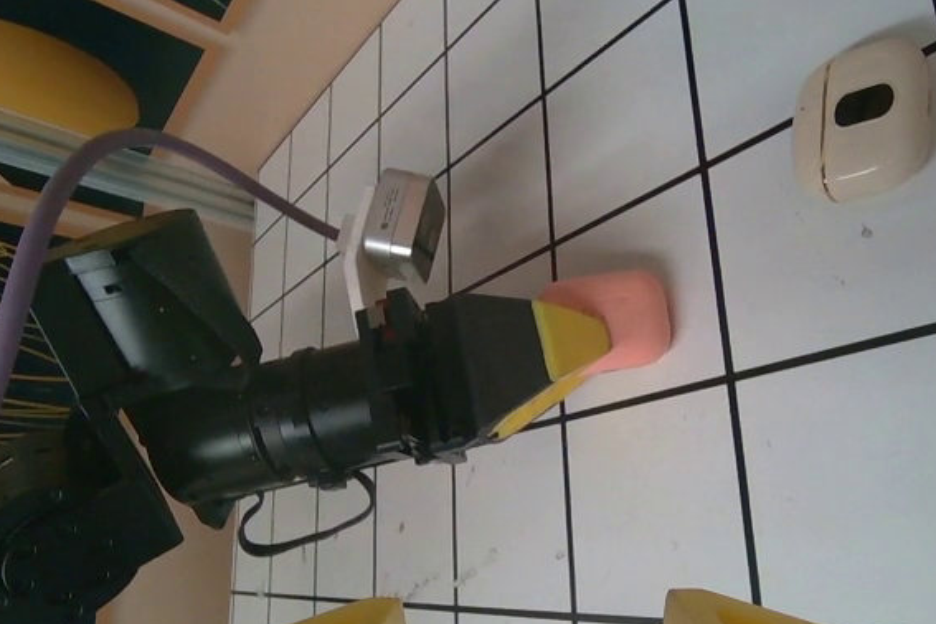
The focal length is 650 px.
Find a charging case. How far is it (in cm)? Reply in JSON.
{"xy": [860, 124], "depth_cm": 22.2}
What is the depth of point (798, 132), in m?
0.242
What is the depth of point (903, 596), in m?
0.215
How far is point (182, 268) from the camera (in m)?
0.248
